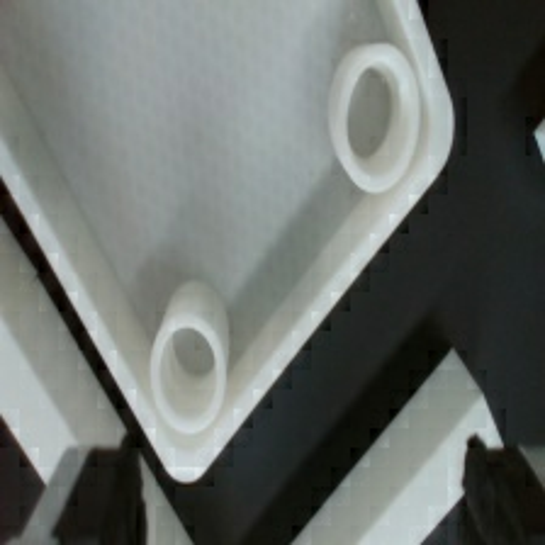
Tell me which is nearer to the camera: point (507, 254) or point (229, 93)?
point (229, 93)

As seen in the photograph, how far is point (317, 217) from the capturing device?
190 millimetres

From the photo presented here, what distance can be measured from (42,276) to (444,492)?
203mm

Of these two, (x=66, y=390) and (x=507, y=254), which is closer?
(x=66, y=390)

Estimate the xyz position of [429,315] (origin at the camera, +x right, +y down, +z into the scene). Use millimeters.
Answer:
(80, 14, 202)

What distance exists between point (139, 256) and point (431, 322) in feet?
0.495

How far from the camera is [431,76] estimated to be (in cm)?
15.3

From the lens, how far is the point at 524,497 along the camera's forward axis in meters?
0.071

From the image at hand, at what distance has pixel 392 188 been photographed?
0.533ft

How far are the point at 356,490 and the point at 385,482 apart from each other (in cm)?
1.7

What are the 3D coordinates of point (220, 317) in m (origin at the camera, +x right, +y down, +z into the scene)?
(-0.027, 0.013, 0.185)

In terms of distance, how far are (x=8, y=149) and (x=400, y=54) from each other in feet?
0.524

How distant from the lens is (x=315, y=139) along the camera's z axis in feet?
0.601

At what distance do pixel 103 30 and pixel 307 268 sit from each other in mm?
112

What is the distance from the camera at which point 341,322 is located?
7.89 inches

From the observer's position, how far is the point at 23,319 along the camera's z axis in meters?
0.168

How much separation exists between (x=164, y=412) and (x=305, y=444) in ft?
0.256

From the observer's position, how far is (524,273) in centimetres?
20.1

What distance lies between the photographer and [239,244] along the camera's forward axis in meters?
0.190

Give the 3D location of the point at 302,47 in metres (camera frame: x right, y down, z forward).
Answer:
(0.012, -0.057, 0.176)
